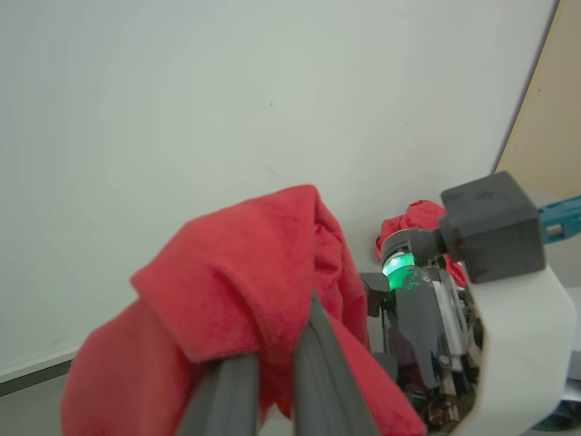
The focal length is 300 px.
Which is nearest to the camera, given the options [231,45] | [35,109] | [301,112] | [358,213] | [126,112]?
[35,109]

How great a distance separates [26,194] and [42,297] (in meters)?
0.214

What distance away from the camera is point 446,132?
1.185 m

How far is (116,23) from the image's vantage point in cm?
46.4

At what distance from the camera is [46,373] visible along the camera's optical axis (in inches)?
22.89

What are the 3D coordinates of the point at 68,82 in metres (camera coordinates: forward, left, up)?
(0.451, 0.361, 0.223)

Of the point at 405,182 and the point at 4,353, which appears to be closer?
the point at 4,353

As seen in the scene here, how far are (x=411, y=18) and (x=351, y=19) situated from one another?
9.19 inches

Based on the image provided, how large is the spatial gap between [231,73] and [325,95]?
274 mm

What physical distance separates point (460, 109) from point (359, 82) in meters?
0.562

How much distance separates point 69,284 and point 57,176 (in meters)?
0.228

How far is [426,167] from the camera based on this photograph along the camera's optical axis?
3.986ft

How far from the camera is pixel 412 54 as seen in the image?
0.918 metres

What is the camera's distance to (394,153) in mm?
1058

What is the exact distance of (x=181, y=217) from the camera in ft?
2.177

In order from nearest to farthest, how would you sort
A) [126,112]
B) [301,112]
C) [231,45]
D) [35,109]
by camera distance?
[35,109] < [126,112] < [231,45] < [301,112]

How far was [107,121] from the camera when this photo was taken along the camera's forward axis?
0.506 m

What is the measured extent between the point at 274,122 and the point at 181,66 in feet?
0.807

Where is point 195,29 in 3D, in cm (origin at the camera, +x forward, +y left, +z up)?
(54.1, 17.6, 34.9)

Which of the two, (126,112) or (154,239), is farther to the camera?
(154,239)

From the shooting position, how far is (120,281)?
2.050 feet

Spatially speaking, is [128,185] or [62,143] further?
[128,185]

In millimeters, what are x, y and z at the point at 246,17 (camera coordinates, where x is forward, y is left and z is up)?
(587, 88, 398)
